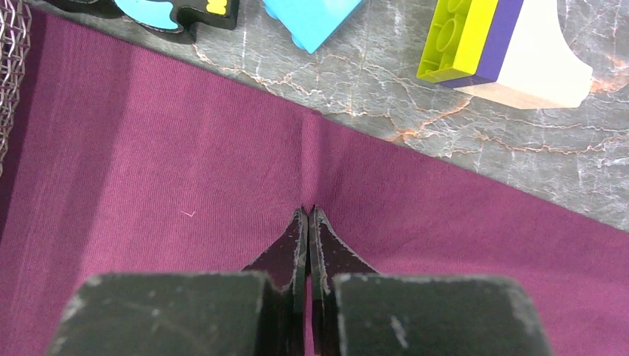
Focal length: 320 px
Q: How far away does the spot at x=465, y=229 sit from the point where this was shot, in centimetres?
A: 16.4
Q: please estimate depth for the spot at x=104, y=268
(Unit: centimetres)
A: 14.9
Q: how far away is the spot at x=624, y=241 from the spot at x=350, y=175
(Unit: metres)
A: 0.160
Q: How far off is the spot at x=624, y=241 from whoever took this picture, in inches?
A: 6.9
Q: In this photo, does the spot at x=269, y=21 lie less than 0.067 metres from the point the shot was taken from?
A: No.
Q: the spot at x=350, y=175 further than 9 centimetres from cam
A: Yes.
